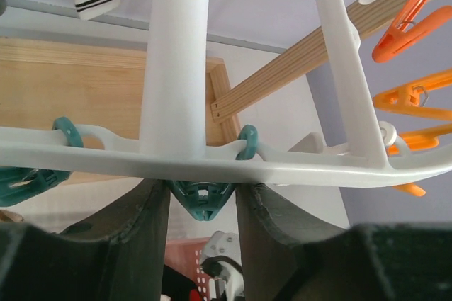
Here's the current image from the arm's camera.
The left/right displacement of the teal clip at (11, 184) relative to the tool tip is 7 centimetres left.
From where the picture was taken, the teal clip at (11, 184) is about 11 centimetres away.
